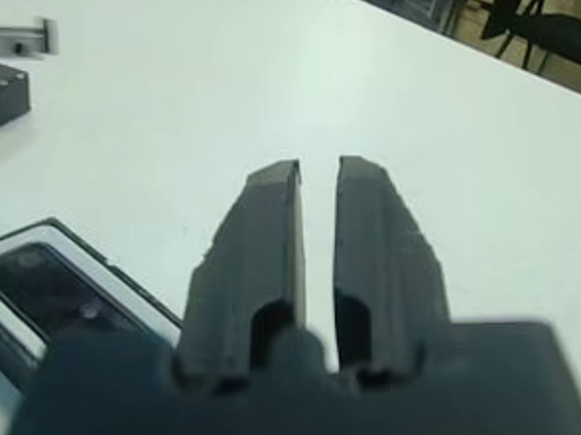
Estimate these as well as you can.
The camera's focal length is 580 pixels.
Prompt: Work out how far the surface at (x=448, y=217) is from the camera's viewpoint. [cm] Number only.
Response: 35.7

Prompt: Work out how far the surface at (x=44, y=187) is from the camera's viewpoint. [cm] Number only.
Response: 30.1

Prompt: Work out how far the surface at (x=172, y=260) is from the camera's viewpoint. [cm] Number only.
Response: 27.7

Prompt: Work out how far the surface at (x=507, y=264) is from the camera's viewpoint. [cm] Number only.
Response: 32.8

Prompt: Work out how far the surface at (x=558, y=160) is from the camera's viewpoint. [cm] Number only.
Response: 45.2

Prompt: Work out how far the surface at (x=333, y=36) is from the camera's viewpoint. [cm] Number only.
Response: 58.4

